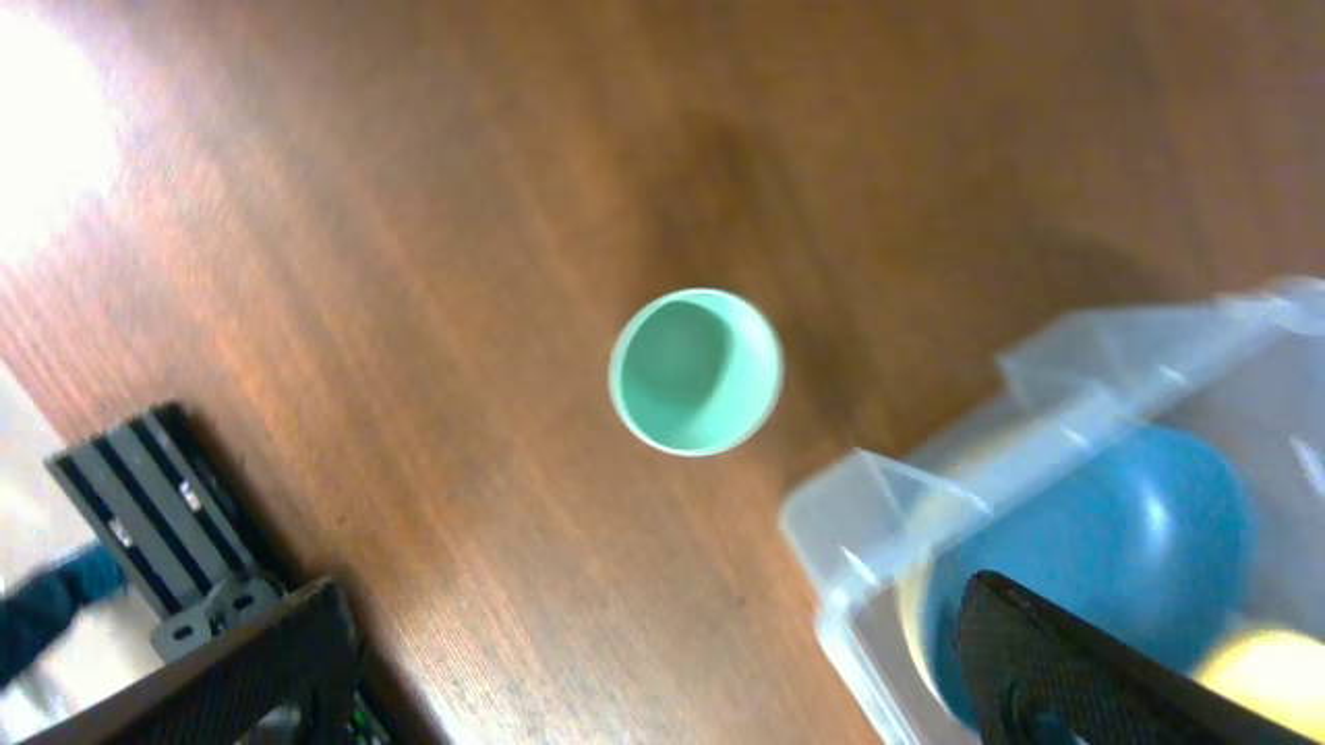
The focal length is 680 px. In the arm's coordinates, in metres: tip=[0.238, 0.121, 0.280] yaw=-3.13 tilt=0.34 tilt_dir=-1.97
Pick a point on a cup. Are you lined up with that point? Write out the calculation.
Cup: at (696, 354)
Where the gripper would land: (593, 356)
Error right in the image ≈ 0.057 m
Error up in the image ≈ 0.001 m
Image right, in the arm's axes = (cos(yaw), sin(yaw)) = (cos(-3.13), sin(-3.13)) = (-1.000, -0.012)
Image up, in the arm's axes = (-sin(yaw), cos(yaw)) = (0.012, -1.000)
Move = error right × image right + error up × image up = 0.057 × (-1.000, -0.012) + 0.001 × (0.012, -1.000) = (-0.057, -0.002) m
New position = tip + move = (0.238, 0.121) + (-0.057, -0.002) = (0.181, 0.119) m
Distance to move = √((-0.057)² + (-0.002)²) = 0.057 m
Lined up (within 0.02 m)? 0.057 ≥ 0.02, so no
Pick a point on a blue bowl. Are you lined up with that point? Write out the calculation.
Blue bowl: at (1129, 541)
Where the gripper would land: (593, 356)
Error right in the image ≈ 0.331 m
Error up in the image ≈ -0.115 m
Image right, in the arm's axes = (cos(yaw), sin(yaw)) = (cos(-3.13), sin(-3.13)) = (-1.000, -0.012)
Image up, in the arm's axes = (-sin(yaw), cos(yaw)) = (0.012, -1.000)
Move = error right × image right + error up × image up = 0.331 × (-1.000, -0.012) + (-0.115) × (0.012, -1.000) = (-0.332, 0.111) m
New position = tip + move = (0.238, 0.121) + (-0.332, 0.111) = (-0.094, 0.232) m
Distance to move = √((-0.332)² + 0.111²) = 0.350 m
Lined up (within 0.02 m)? 0.350 ≥ 0.02, so no
